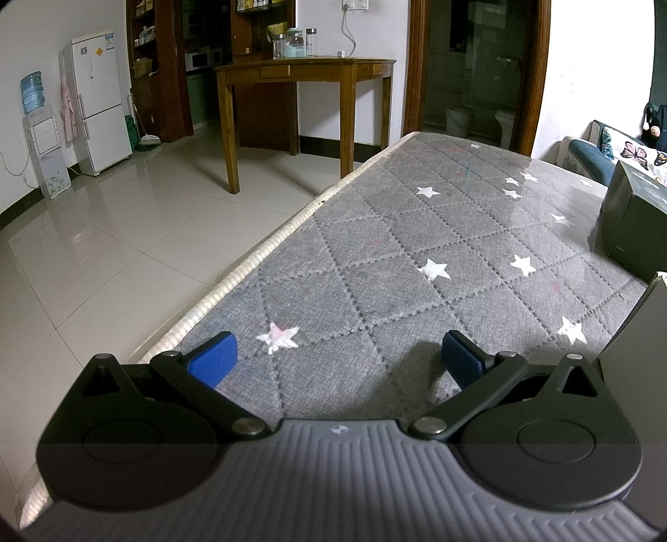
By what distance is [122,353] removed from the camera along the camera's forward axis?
85.6 centimetres

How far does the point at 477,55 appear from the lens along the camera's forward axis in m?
2.923

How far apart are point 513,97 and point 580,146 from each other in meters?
2.266

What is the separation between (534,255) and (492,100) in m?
3.806

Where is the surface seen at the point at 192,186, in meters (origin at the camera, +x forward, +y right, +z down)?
(1.846, -0.933, -0.500)

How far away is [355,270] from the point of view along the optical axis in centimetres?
20.2

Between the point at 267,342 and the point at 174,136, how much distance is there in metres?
3.334

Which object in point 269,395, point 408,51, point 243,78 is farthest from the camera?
point 408,51

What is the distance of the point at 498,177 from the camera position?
1.107ft

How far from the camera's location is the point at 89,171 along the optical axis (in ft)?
7.098

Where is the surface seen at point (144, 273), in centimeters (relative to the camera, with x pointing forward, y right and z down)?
(118.1, -83.4, 4.4)

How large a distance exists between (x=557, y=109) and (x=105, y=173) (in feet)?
11.688

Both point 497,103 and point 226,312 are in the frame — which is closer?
point 226,312

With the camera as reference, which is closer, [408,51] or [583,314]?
[583,314]

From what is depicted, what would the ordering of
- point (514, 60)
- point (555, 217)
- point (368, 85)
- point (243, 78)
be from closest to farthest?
point (555, 217), point (243, 78), point (368, 85), point (514, 60)

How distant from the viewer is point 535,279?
0.193m

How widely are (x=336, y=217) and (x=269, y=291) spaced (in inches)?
3.79

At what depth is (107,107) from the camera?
2037 mm

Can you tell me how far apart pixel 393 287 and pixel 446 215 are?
10.7cm

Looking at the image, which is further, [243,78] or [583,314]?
[243,78]

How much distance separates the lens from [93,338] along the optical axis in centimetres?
88.6

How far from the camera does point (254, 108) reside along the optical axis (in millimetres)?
2222

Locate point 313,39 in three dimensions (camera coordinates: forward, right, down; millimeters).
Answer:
(1573, -139, -1373)
